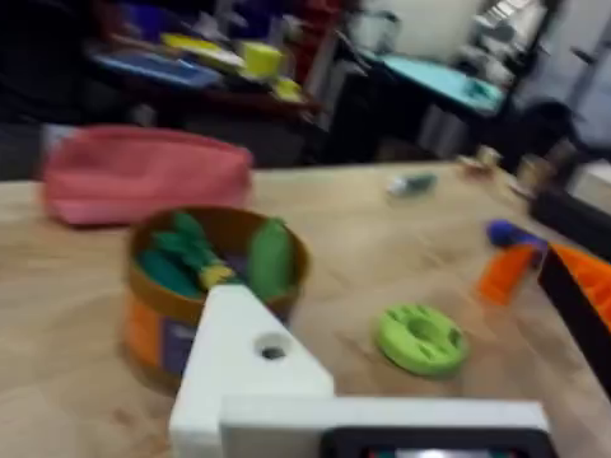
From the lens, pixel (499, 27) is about 286.5cm away.
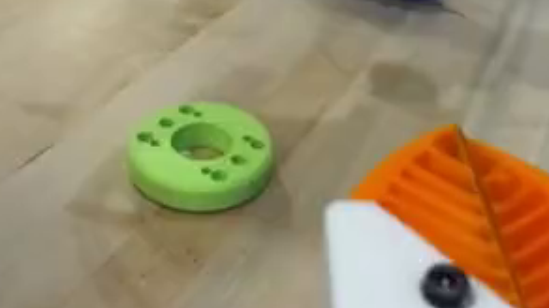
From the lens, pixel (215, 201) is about 39.4cm away.
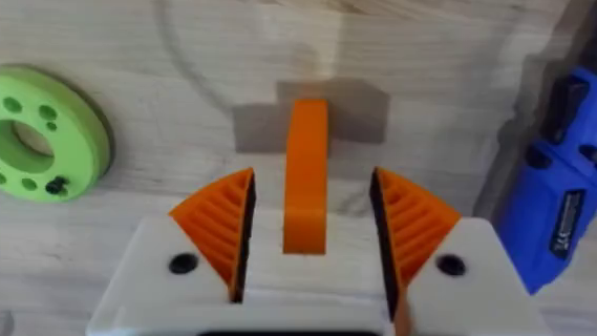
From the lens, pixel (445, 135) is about 23.4cm away.
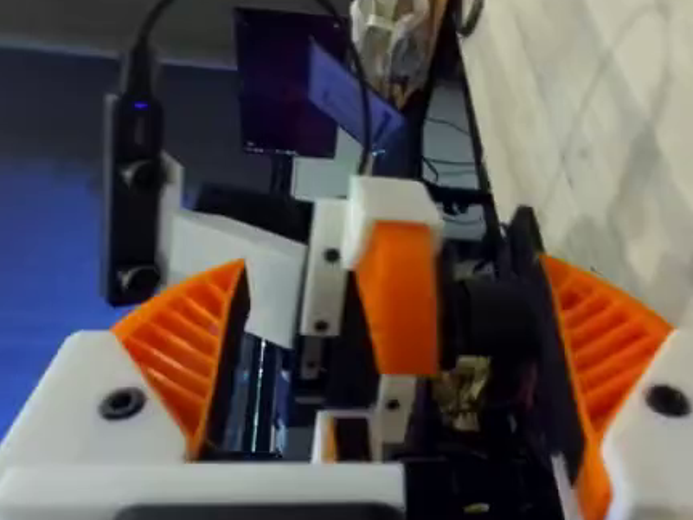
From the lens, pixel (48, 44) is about 317.7cm away.
